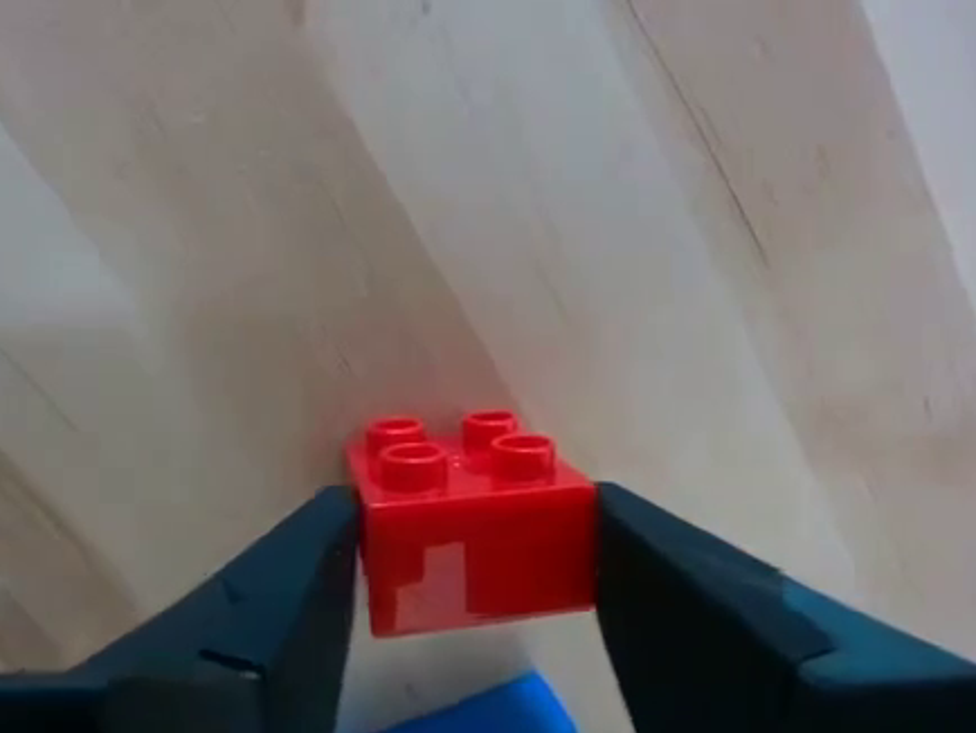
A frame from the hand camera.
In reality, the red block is 32mm wide.
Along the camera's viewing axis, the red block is 99mm out.
